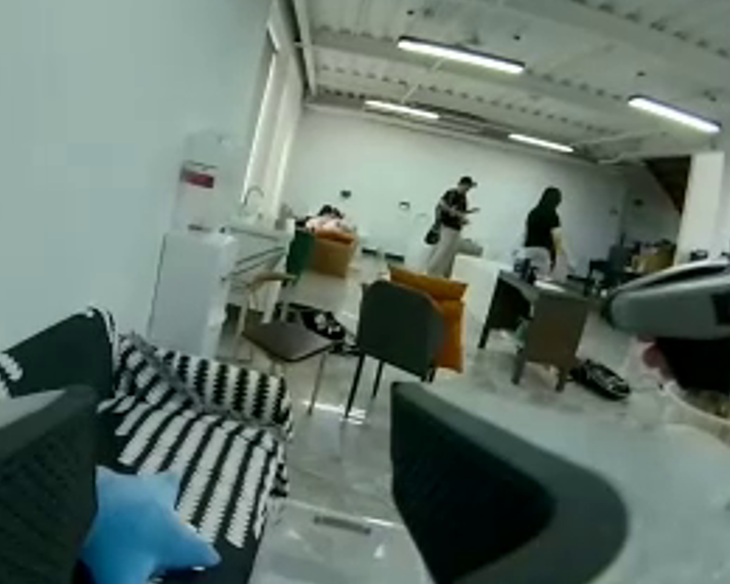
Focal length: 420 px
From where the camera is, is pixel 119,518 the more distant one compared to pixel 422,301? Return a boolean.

False

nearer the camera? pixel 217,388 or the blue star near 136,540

The blue star near 136,540

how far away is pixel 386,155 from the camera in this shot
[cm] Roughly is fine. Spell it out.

Four hundred fifty-four centimetres

